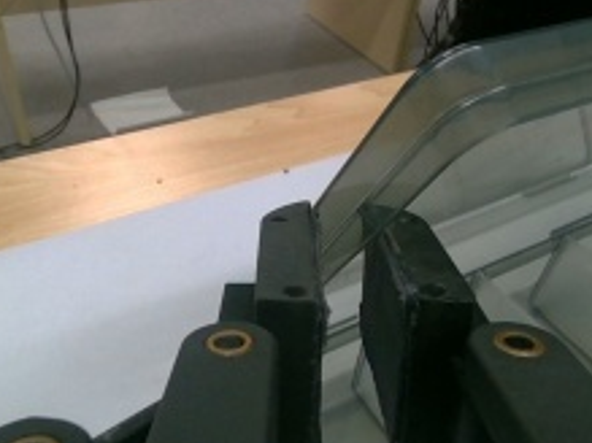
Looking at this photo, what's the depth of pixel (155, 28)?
211.3cm
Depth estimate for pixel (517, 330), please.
7.5cm
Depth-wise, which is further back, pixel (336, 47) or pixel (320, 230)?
Pixel (336, 47)
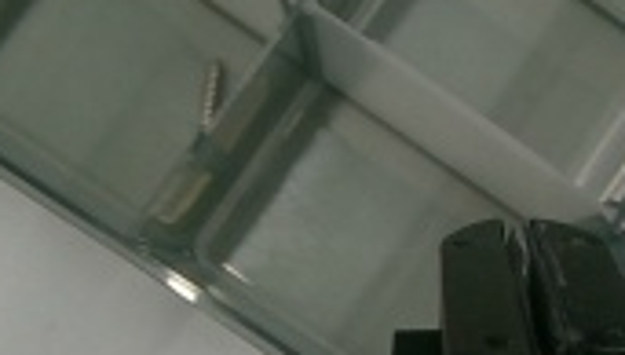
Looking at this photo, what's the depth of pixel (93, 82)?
18.0cm
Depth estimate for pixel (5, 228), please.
17.7cm
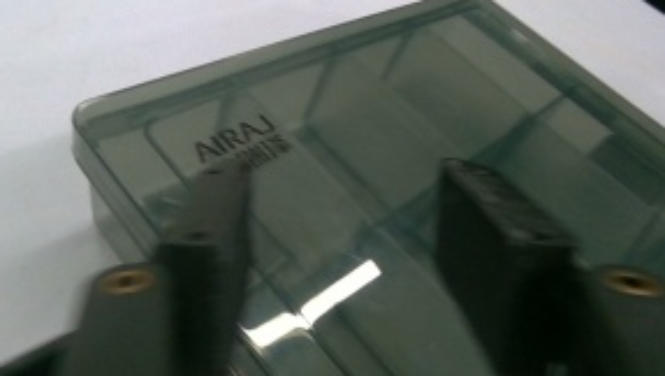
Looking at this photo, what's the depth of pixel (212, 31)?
23.7cm
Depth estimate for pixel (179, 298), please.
7.5cm
